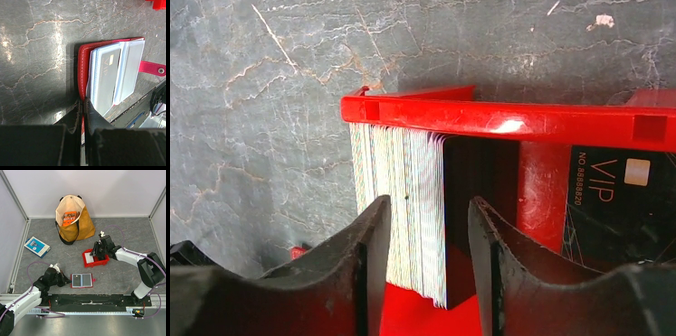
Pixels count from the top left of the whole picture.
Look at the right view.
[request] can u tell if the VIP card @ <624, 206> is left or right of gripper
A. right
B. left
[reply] A. right
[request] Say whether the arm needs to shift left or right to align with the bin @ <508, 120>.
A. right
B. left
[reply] A. right
